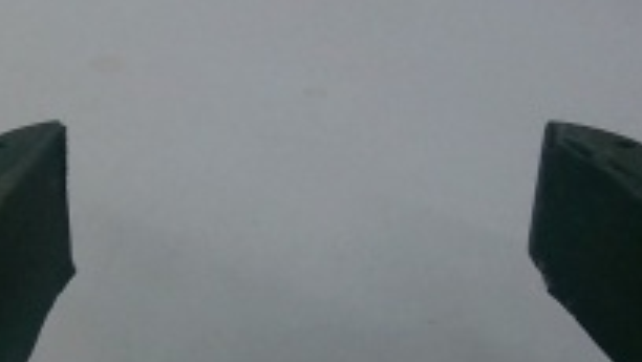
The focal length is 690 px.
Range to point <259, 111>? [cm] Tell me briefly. Along the camera's viewing axis, point <259, 111> is 17.9 cm out.
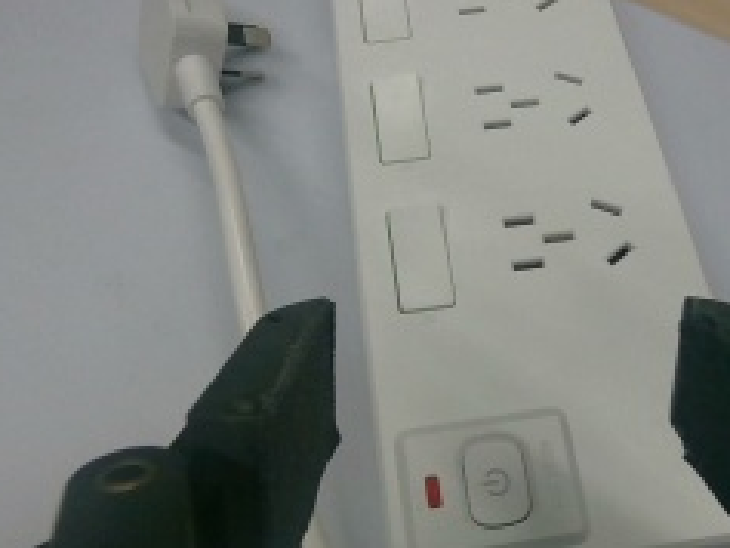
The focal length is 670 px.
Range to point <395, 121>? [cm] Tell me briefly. Along the camera's viewing axis, point <395, 121> is 18.7 cm out.
